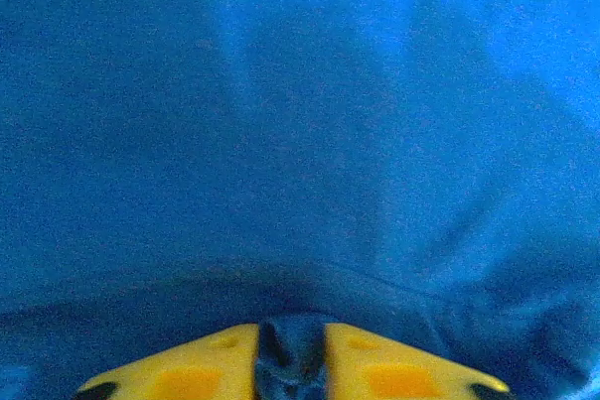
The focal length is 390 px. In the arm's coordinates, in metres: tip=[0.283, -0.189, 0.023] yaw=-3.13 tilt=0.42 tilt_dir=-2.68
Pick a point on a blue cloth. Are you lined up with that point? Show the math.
Blue cloth: at (213, 146)
Where the gripper would land: (292, 345)
Gap right in the image ≈ -0.015 m
Gap up in the image ≈ 0.048 m
Image right, in the arm's axes = (cos(yaw), sin(yaw)) = (cos(-3.13), sin(-3.13)) = (-1.000, -0.012)
Image up, in the arm's axes = (-sin(yaw), cos(yaw)) = (0.012, -1.000)
Move = gap right × image right + gap up × image up = -0.015 × (-1.000, -0.012) + 0.048 × (0.012, -1.000) = (0.016, -0.048) m
Goal = tip + move = (0.283, -0.189) + (0.016, -0.048) = (0.299, -0.237) m
Length of the move = √(0.016² + (-0.048)²) = 0.051 m
Lined up (within 0.02 m)? 0.051 ≥ 0.02, so no
